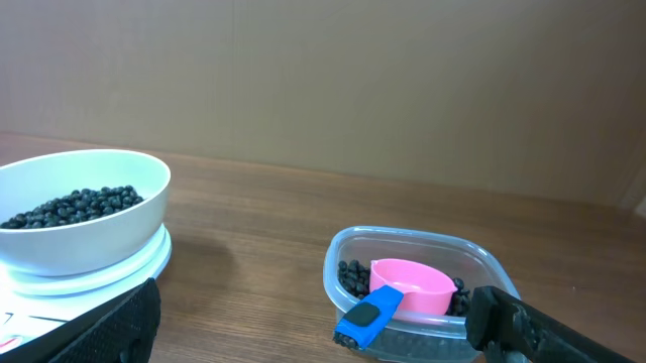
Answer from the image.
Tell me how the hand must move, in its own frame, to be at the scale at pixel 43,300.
Left 23.7 cm, down 13.8 cm and forward 13.6 cm
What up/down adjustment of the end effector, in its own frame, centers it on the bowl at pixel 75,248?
Down 8.6 cm
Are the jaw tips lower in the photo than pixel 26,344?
No
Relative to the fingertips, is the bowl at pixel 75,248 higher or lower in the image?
Higher
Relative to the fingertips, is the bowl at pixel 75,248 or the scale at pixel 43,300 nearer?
The bowl
